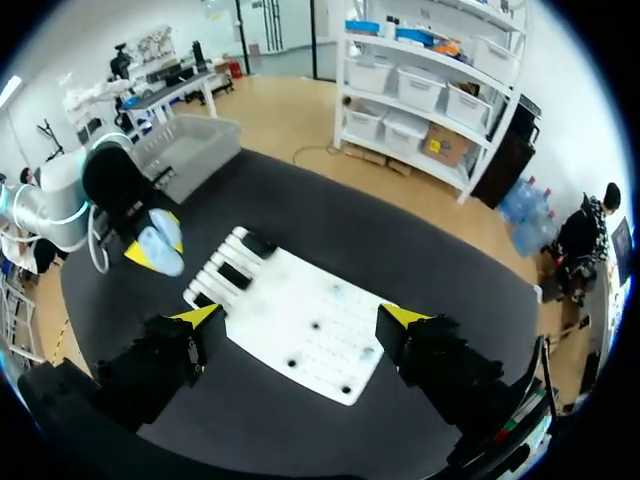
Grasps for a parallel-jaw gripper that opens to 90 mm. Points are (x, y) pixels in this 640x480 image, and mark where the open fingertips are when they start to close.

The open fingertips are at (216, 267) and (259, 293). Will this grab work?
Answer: Yes

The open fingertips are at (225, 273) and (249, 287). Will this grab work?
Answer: No

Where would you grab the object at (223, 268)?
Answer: [[229, 290], [245, 268]]

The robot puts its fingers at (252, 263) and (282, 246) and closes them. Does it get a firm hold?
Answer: Yes

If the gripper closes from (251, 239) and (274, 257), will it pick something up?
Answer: No

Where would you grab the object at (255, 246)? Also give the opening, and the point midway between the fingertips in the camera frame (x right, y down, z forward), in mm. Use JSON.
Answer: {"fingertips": [[251, 261], [268, 239]], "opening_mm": 46, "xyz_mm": [-73, 26, 321]}

